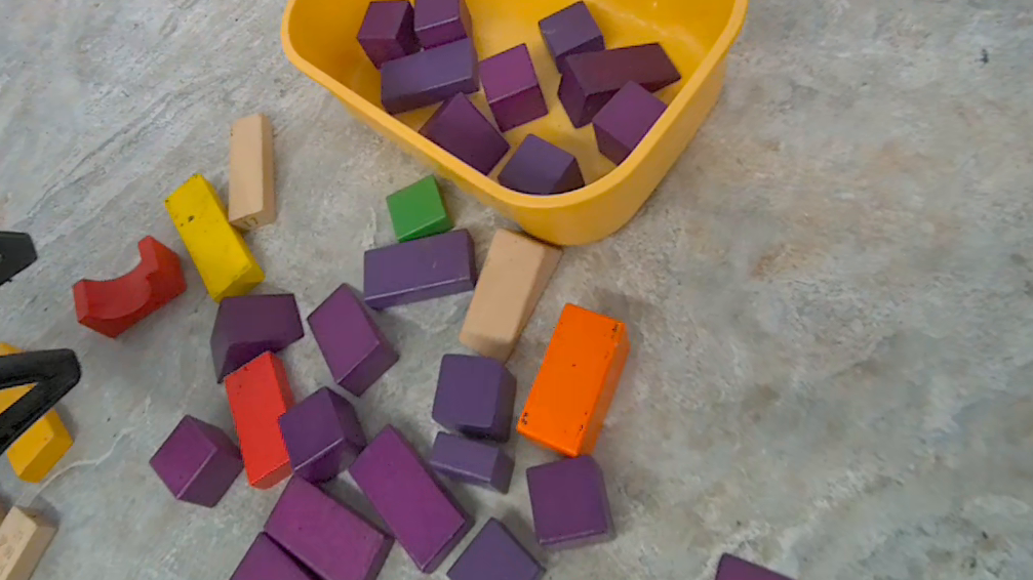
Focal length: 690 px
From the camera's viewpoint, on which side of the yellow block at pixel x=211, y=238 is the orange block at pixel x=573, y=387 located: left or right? Right
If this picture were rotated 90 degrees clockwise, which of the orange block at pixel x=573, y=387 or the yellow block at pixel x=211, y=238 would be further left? The orange block
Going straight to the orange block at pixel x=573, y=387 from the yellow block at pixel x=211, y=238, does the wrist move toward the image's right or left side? Right
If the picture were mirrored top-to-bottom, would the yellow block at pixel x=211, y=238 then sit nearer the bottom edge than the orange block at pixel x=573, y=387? Yes
